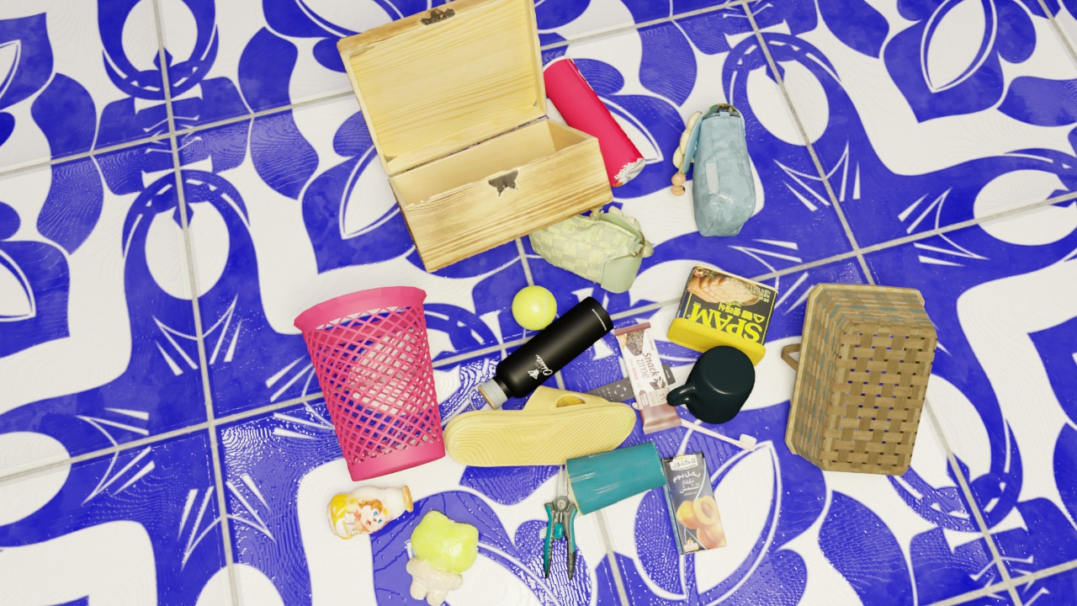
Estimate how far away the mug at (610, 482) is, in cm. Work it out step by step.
Endpoints: (570, 488), (662, 464)
True span ~ 12.6 cm
Span in pixels = sqrt((662 - 570)**2 + (488 - 464)**2) = 95 px
Focal length ~ 770 px
Distance from the camera = focal length * true span / span in pixels = 770 * 12.6 / 95 = 102.1 cm
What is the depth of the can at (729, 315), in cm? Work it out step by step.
Endpoints: (680, 302), (768, 329)
True span ~ 13.4 cm
Span in pixels = sqrt((768 - 680)**2 + (329 - 302)**2) = 92 px
Distance from the camera = focal length * true span / span in pixels = 770 * 13.4 / 92 = 112.2 cm
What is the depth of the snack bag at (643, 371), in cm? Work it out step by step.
Endpoints: (631, 325), (663, 430)
True span ~ 15.6 cm
Span in pixels = sqrt((663 - 631)**2 + (430 - 325)**2) = 110 px
Distance from the camera = focal length * true span / span in pixels = 770 * 15.6 / 110 = 109.2 cm
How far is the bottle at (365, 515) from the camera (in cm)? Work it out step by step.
Endpoints: (329, 519), (412, 499)
True span ~ 11.5 cm
Span in pixels = sqrt((412 - 329)**2 + (519 - 499)**2) = 85 px
Distance from the camera = focal length * true span / span in pixels = 770 * 11.5 / 85 = 104.2 cm
